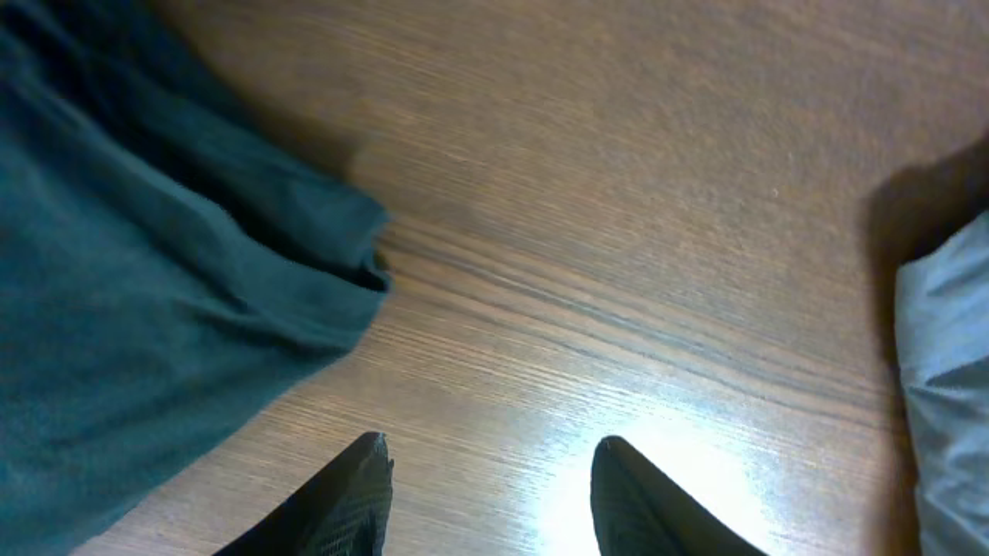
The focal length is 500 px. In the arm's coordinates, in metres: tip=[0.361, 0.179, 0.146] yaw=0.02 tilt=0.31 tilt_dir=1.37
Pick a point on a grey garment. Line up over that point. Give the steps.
Grey garment: at (943, 283)
Spot straight below the gripper: (470, 309)
Gap right in the image ≈ 0.214 m
Gap up in the image ≈ 0.016 m
Image right, in the arm's axes = (cos(yaw), sin(yaw)) = (cos(0.02), sin(0.02)) = (1.000, 0.020)
Image up, in the arm's axes = (-sin(yaw), cos(yaw)) = (-0.020, 1.000)
Move = gap right · image right + gap up · image up = 0.214 · (1.000, 0.020) + 0.016 · (-0.020, 1.000) = (0.214, 0.020) m
Goal = tip + move = (0.361, 0.179) + (0.214, 0.020) = (0.575, 0.199) m
Distance to move = √(0.214² + 0.020²) = 0.215 m
Already lined up (within 0.02 m)? 0.215 ≥ 0.02, so no
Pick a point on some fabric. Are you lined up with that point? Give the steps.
Fabric: at (193, 284)
Spot straight below the gripper: (470, 309)
Gap right in the image ≈ -0.125 m
Gap up in the image ≈ 0.015 m
Image right, in the arm's axes = (cos(yaw), sin(yaw)) = (cos(0.02), sin(0.02)) = (1.000, 0.020)
Image up, in the arm's axes = (-sin(yaw), cos(yaw)) = (-0.020, 1.000)
Move = gap right · image right + gap up · image up = -0.125 · (1.000, 0.020) + 0.015 · (-0.020, 1.000) = (-0.125, 0.012) m
Goal = tip + move = (0.361, 0.179) + (-0.125, 0.012) = (0.236, 0.191) m
Distance to move = √((-0.125)² + 0.012²) = 0.126 m
Lined up (within 0.02 m)? 0.126 ≥ 0.02, so no
